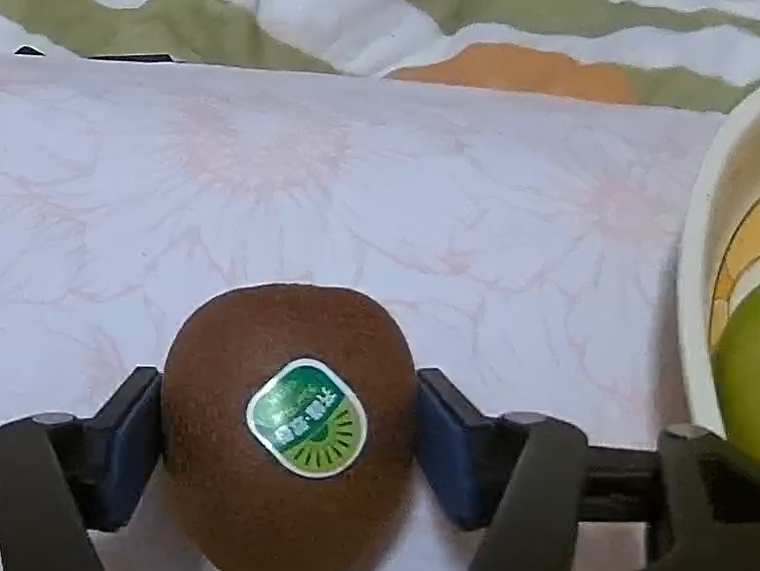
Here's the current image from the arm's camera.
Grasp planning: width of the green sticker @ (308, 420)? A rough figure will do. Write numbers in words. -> Two centimetres.
